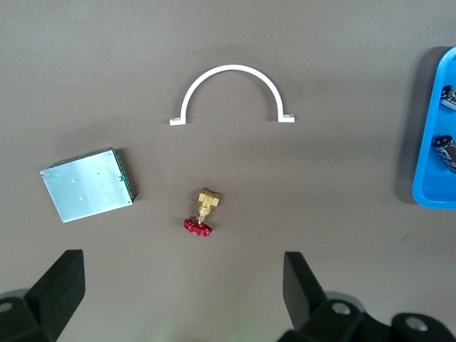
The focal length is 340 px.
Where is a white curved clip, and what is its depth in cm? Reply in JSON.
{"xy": [283, 118], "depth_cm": 54.1}
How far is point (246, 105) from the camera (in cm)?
55.4
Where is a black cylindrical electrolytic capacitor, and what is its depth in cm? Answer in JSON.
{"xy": [448, 150], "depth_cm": 53.5}
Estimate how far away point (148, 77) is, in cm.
54.7
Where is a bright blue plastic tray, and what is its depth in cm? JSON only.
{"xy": [438, 188], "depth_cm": 57.9}
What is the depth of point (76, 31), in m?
0.53
